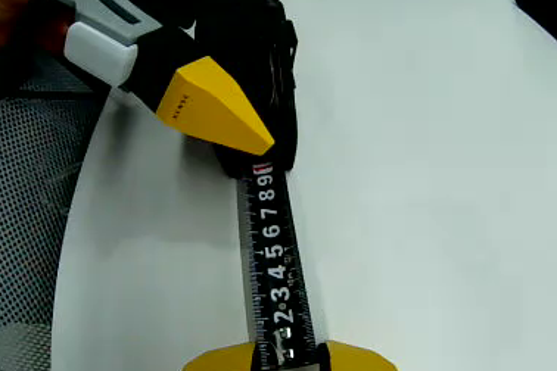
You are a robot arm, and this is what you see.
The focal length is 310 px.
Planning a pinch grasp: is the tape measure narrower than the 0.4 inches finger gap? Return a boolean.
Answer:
false
